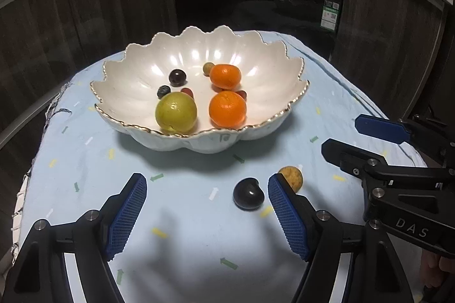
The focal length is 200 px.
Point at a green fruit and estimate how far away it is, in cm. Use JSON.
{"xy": [176, 112], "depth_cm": 20.5}
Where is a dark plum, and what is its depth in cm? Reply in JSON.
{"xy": [248, 194], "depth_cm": 16.0}
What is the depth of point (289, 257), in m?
0.129
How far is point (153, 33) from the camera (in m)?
0.700
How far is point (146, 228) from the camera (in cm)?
15.8
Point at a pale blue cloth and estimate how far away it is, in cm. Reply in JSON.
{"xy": [81, 156], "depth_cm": 21.8}
